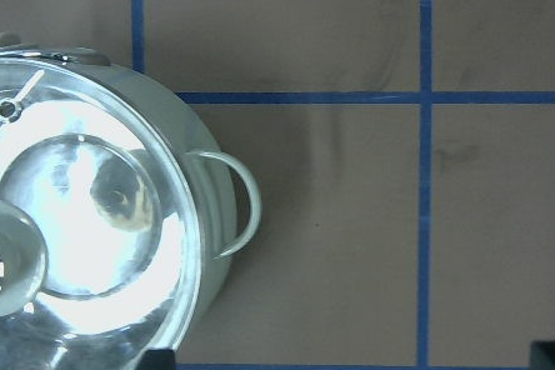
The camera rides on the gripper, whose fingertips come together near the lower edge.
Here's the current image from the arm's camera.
To be level with the pot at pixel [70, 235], the gripper must still advance 258 millimetres.
To reach the pot, the hand has to go left.
